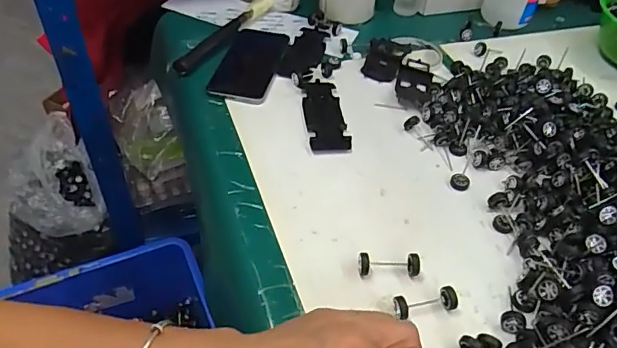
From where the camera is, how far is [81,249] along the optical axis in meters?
1.210

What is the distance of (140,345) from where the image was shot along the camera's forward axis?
1.083 feet

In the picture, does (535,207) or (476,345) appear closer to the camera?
(476,345)

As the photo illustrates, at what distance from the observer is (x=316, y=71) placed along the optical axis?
2.145ft

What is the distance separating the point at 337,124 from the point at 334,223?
5.70 inches

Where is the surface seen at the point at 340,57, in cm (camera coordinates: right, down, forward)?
(4.6, -16.7, 69.4)

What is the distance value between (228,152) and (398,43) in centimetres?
32.7

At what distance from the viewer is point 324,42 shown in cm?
71.4

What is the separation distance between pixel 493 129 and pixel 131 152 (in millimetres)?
638

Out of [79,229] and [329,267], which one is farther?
[79,229]

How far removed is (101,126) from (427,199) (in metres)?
0.634

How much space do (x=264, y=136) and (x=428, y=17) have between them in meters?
0.416

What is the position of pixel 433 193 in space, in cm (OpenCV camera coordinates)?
(13.4, 2.0, 52.0)

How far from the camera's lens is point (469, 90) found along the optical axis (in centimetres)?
62.6

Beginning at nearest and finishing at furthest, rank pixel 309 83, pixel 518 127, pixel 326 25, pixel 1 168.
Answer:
pixel 518 127, pixel 309 83, pixel 326 25, pixel 1 168

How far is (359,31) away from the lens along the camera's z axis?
75.9 cm

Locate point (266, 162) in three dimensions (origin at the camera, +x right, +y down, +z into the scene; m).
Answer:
(-0.045, -0.013, 0.523)

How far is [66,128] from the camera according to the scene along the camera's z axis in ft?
4.216

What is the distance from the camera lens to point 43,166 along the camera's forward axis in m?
1.220

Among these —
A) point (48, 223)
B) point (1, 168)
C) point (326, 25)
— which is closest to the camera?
point (326, 25)

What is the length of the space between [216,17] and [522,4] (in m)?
0.475

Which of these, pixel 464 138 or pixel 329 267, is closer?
pixel 329 267

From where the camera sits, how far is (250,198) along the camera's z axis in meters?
0.493
